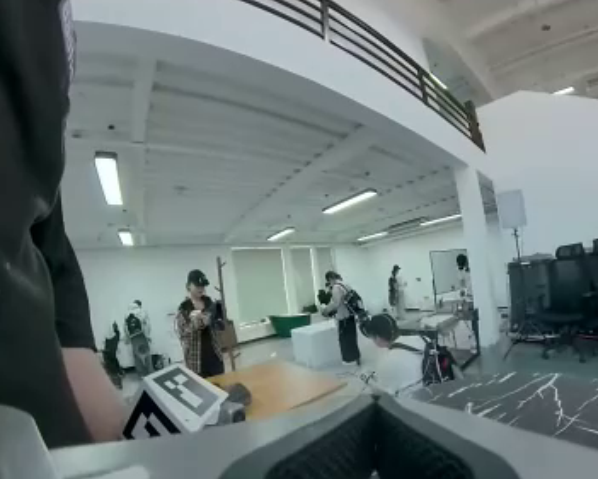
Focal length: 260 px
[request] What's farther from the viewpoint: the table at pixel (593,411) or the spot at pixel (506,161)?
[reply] The spot at pixel (506,161).
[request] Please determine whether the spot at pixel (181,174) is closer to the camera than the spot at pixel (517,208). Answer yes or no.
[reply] No.
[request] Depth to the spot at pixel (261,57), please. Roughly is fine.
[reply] About 5 ft.
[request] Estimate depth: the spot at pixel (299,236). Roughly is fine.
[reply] About 19 ft.
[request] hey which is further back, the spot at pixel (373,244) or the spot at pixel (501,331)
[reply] The spot at pixel (373,244).
